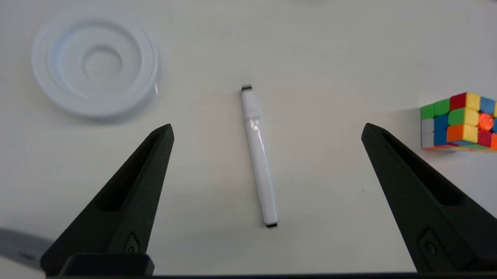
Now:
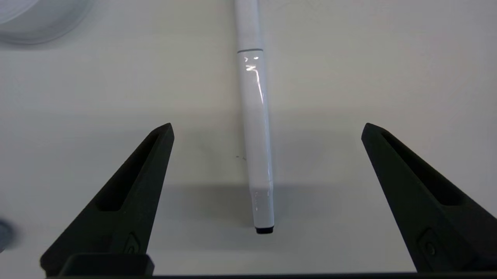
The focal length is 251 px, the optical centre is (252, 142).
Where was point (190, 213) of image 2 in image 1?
[221, 223]
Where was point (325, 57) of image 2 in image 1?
[293, 119]
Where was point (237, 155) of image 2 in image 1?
[249, 181]
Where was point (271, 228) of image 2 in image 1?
[277, 223]
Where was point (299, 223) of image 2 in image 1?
[292, 220]
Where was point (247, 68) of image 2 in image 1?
[252, 127]
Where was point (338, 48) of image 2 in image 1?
[299, 113]
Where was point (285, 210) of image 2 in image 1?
[283, 212]
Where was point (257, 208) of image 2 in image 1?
[267, 211]
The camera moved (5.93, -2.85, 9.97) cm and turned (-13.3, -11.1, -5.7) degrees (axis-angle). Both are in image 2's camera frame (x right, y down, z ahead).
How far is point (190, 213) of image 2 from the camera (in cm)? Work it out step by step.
Match in image 1: (221, 223)
Lens distortion: small
Without the rotation = (221, 223) rotated by (13.3, 11.1, 5.7) degrees = (266, 161)
Disparity in x = 266 - 190 = 76 px
Pixels from centre = 266 - 252 = 14 px
Depth = (focal length * move right - pixels from centre * move ahead) / disparity = (251 * 5.93 - 14 * 9.97) / 76 = (1488.43 - 139.58) / 76 = 1348.85 / 76 = 17.7 cm
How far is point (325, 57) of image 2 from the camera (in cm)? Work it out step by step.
Match in image 1: (293, 119)
Lens distortion: small
Without the rotation = (293, 119) rotated by (13.3, 11.1, 5.7) degrees = (354, 62)
Disparity in x = 354 - 325 = 29 px
Pixels from centre = 354 - 252 = 102 px
Depth = (focal length * move right - pixels from centre * move ahead) / disparity = (251 * 5.93 - 102 * 9.97) / 29 = (1488.43 - 1016.94) / 29 = 471.49 / 29 = 16.3 cm
